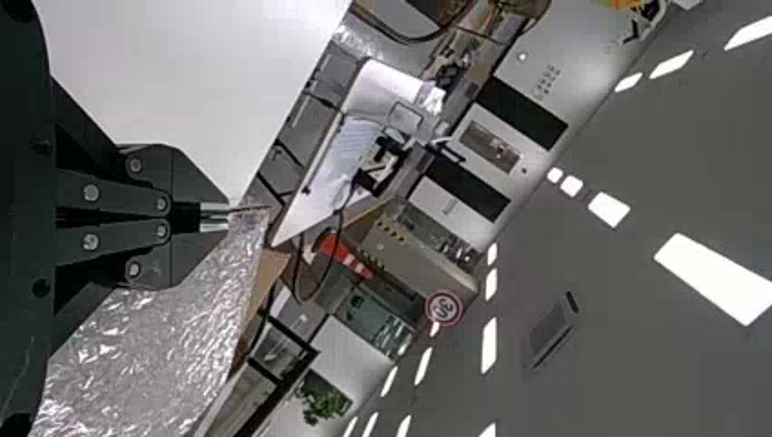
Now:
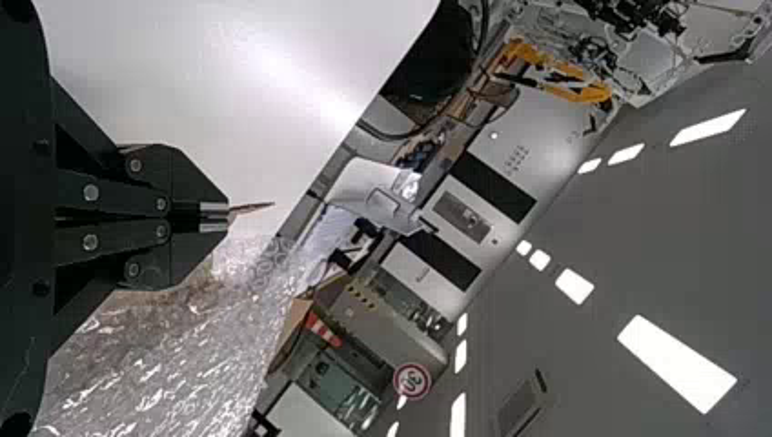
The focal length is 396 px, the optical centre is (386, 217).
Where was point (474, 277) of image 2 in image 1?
[502, 208]
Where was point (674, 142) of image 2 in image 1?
[731, 44]
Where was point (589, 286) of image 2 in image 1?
[624, 209]
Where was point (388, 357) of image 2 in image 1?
[420, 289]
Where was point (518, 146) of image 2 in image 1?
[548, 66]
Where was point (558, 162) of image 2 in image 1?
[592, 81]
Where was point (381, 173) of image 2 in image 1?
[401, 84]
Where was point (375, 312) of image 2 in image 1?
[405, 245]
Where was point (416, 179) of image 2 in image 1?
[440, 96]
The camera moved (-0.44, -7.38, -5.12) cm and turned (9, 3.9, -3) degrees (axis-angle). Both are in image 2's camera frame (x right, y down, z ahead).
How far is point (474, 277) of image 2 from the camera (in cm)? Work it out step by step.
Same point in image 1: (502, 208)
Lens distortion: small
Without the rotation = (502, 208) rotated by (-9, -3.9, 3) degrees = (473, 276)
Parallax in x = 473 − 474 = -1 px, too small to triangulate
Estimated depth ≈ 1039.3 cm
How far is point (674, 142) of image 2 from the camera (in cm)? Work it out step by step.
Same point in image 1: (731, 44)
Lens distortion: small
Without the rotation = (731, 44) rotated by (-9, -3.9, 3) degrees = (677, 136)
Parallax in y = 136 − 142 = -6 px, too small to triangulate
Estimated depth ≈ 524.3 cm
